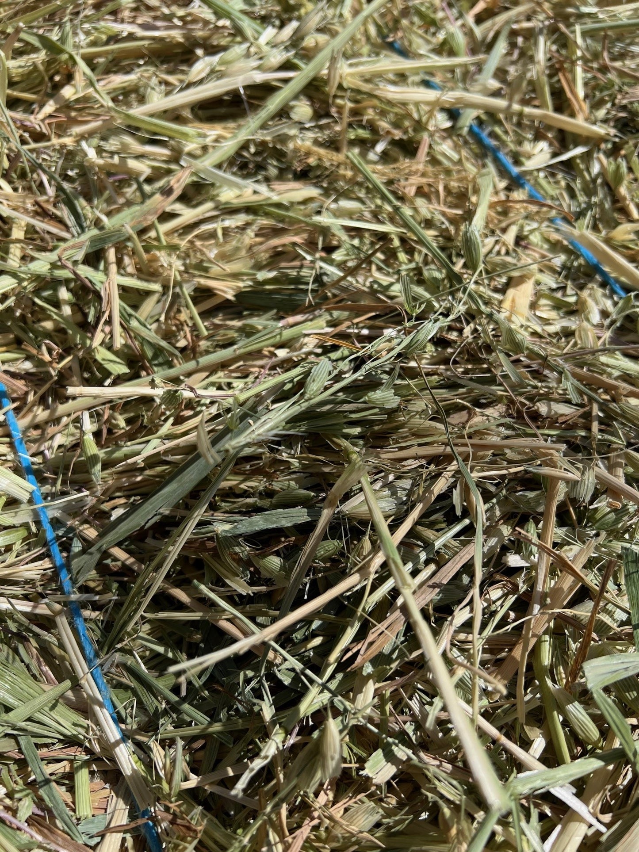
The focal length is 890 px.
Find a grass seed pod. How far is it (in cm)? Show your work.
Position in the image: (330, 750)
Opposite edges: (327, 781), (330, 716)
Apparent span = √((330 − 327)² + (781 − 716)²) = 65 px
Physical span ≈ 2.2 cm
Depth = focal length × physical span / apparent span = 890 × 2.2 / 65 = 30.1 cm
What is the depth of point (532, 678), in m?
0.345
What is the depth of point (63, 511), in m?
0.358
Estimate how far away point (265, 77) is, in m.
0.415
